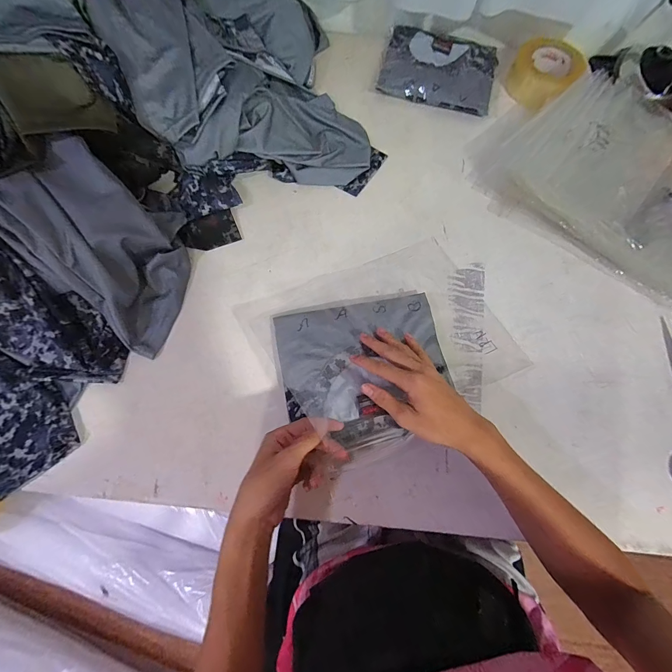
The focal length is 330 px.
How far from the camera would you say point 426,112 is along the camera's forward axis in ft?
2.023

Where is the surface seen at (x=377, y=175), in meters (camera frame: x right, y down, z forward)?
(0.073, -0.286, 0.579)

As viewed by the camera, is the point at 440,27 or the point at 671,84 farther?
the point at 440,27

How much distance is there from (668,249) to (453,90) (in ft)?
1.484

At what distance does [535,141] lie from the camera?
0.531 metres

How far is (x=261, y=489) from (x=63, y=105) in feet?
1.693

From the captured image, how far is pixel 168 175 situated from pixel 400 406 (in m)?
0.545

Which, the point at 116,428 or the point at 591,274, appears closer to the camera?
the point at 116,428

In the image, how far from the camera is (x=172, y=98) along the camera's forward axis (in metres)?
0.474

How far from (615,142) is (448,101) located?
28.4 cm

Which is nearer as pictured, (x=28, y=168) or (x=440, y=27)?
(x=28, y=168)

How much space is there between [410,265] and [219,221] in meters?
0.320

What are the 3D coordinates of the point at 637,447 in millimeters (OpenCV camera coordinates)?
(408, 150, 441)

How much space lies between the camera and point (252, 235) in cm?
53.5

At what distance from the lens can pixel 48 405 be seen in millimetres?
425

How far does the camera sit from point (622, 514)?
413 millimetres

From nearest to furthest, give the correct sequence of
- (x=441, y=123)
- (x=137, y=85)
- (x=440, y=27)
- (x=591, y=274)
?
(x=137, y=85) → (x=591, y=274) → (x=441, y=123) → (x=440, y=27)

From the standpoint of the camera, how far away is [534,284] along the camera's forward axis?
0.523m

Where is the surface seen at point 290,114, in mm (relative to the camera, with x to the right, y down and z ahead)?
(-80, -388, 570)

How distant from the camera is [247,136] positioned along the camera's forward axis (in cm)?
51.5

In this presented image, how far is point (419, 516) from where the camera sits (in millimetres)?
408

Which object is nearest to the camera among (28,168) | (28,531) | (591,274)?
(28,168)

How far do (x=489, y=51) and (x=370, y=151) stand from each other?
14.24 inches
